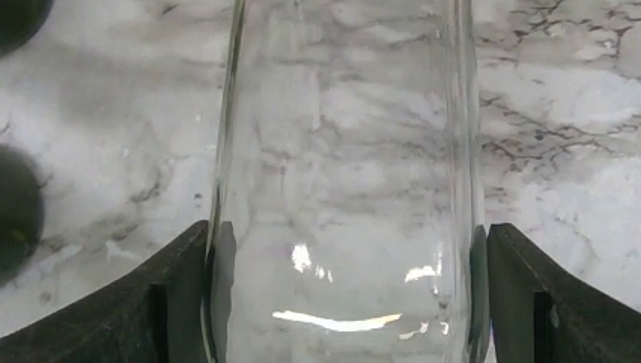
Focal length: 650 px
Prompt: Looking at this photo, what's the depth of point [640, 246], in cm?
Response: It's about 25.6 cm away.

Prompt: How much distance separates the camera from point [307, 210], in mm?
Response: Roughly 132 mm from the viewpoint.

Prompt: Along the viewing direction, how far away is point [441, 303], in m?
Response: I'd say 0.127 m.

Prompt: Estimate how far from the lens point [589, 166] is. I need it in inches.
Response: 10.3 in or so.

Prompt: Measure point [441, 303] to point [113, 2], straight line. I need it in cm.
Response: About 23.9 cm, straight-line.

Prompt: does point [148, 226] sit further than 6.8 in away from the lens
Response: Yes.

